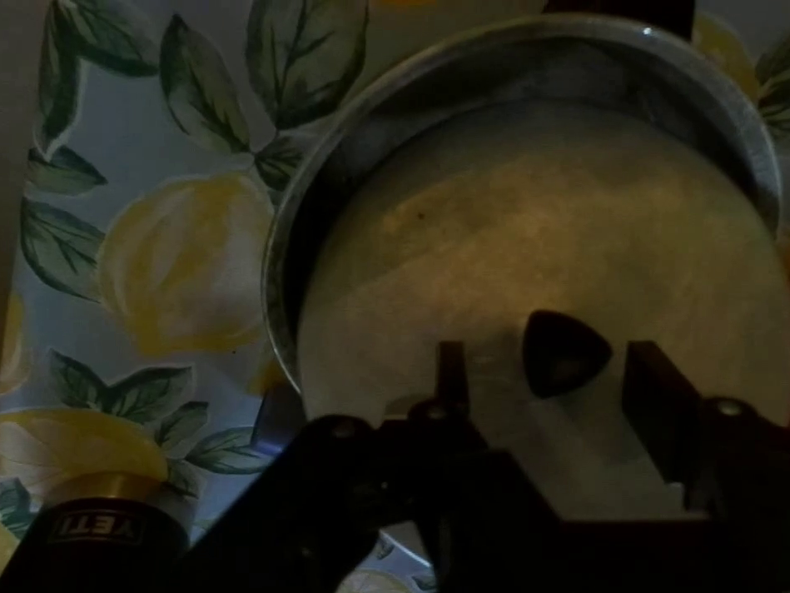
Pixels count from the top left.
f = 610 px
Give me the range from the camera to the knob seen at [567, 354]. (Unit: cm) 16.1 cm
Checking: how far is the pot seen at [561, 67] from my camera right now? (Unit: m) 0.175 m
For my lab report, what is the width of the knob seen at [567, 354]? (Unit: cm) 2.3 cm
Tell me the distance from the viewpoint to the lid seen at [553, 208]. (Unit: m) 0.171 m
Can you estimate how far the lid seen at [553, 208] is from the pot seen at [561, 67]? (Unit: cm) 4.1 cm
